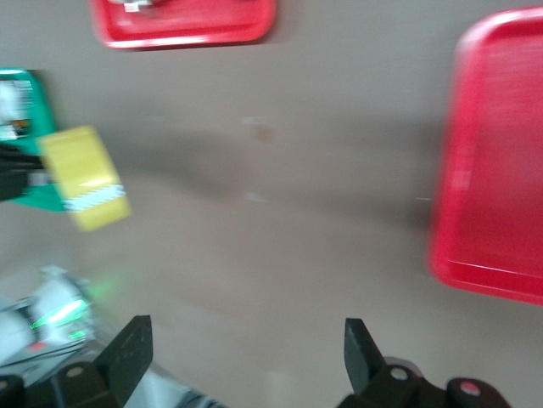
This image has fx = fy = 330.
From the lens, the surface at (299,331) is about 0.639 m away.
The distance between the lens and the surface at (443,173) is 0.428 m.
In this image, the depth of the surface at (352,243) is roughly 0.523 m.
